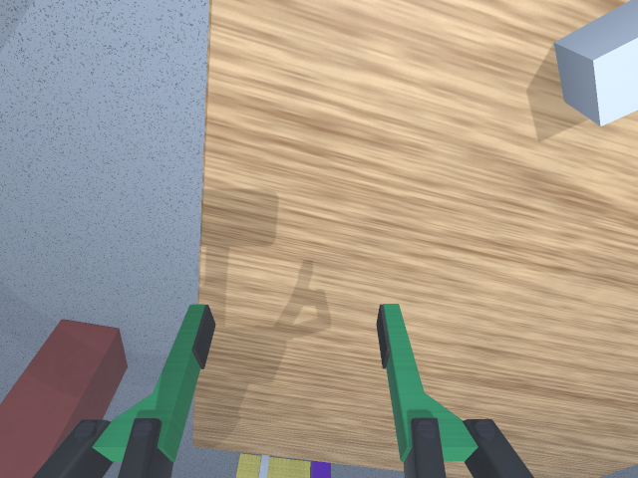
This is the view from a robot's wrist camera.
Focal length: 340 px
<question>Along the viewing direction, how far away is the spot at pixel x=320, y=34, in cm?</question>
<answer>18.5 centimetres</answer>
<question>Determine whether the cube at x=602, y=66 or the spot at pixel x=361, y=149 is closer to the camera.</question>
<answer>the cube at x=602, y=66</answer>
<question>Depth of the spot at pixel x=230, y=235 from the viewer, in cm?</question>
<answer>28.3 centimetres</answer>
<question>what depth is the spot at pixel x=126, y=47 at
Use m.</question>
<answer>0.742 metres</answer>
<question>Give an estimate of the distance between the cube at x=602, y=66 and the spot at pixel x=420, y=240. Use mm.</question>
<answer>155 millimetres</answer>
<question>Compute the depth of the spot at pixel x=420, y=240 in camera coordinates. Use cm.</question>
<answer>28.0 centimetres</answer>
